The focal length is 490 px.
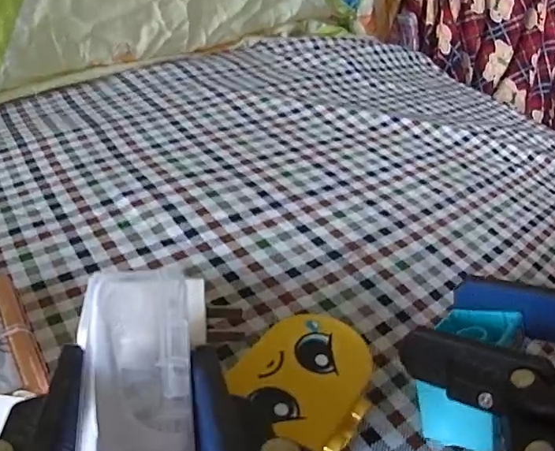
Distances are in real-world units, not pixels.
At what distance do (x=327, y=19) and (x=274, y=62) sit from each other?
0.505ft

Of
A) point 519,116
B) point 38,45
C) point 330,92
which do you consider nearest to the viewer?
point 38,45

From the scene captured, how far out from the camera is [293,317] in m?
0.16

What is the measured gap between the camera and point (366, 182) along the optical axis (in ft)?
1.01

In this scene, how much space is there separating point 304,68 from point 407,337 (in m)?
0.36

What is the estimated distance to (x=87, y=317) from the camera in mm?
113

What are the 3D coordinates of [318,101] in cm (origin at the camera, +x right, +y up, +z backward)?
(3.9, 10.5, -40.5)

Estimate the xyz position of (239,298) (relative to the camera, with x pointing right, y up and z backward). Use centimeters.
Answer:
(-1.7, -3.2, -21.3)

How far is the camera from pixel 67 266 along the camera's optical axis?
0.703 feet

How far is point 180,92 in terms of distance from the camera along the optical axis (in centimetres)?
38.9

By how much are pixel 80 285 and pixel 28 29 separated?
0.790ft

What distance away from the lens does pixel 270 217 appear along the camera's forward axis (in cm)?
26.4

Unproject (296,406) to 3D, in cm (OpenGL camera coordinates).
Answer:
(0.8, -5.3, -13.6)

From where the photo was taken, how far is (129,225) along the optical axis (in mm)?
245

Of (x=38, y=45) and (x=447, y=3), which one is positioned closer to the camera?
(x=38, y=45)

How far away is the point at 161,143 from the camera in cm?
32.0

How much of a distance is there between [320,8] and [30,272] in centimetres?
47.9

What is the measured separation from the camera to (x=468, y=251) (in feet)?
0.86

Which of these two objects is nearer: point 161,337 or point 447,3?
point 161,337

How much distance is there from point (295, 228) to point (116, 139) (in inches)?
5.88

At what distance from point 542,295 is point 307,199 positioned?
159 millimetres

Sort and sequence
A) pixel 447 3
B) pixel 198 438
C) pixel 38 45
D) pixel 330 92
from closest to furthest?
pixel 198 438, pixel 38 45, pixel 330 92, pixel 447 3

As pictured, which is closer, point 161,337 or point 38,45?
point 161,337
